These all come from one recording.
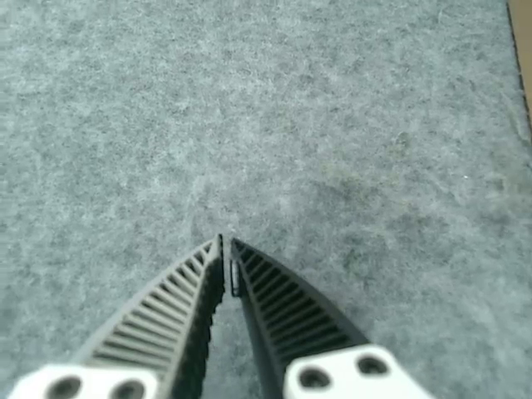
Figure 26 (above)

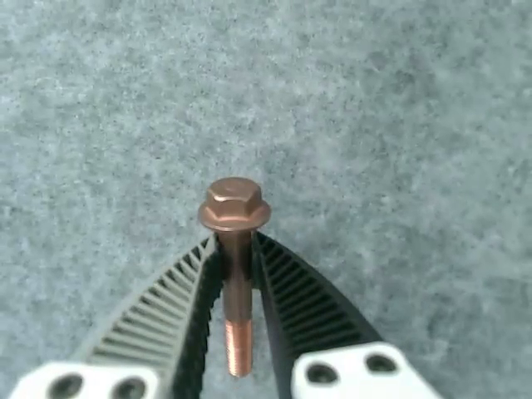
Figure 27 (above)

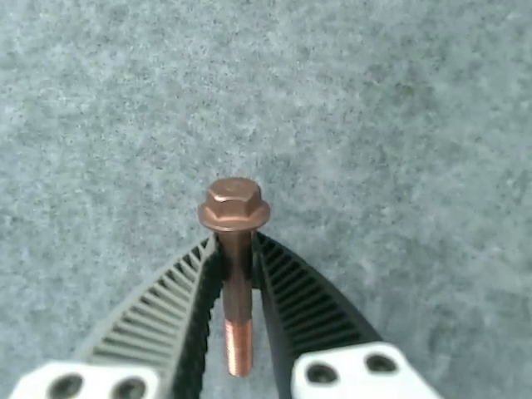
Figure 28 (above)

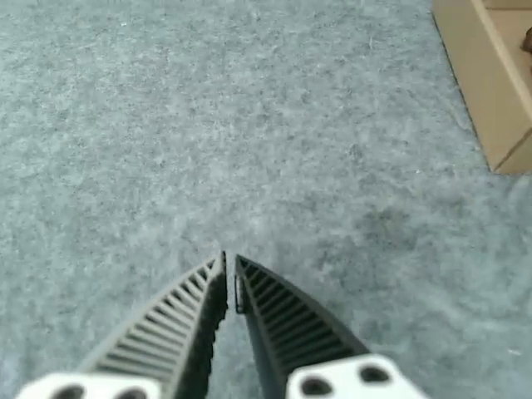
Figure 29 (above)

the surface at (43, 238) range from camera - 204 millimetres
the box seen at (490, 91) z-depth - 208 millimetres
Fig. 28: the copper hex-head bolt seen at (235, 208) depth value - 111 millimetres
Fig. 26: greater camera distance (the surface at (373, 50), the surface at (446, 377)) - the surface at (373, 50)
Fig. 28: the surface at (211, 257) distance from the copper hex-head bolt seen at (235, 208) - 17 millimetres
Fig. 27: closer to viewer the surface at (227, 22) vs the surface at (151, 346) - the surface at (151, 346)
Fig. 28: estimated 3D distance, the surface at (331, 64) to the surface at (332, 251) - 90 millimetres
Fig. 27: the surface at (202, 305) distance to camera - 102 millimetres
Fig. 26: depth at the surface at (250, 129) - 188 millimetres
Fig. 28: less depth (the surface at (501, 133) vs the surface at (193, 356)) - the surface at (193, 356)
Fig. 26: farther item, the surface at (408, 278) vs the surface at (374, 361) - the surface at (408, 278)
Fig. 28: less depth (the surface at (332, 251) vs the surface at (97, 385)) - the surface at (97, 385)
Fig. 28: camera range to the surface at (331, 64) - 181 millimetres
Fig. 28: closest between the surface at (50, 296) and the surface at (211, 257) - the surface at (211, 257)
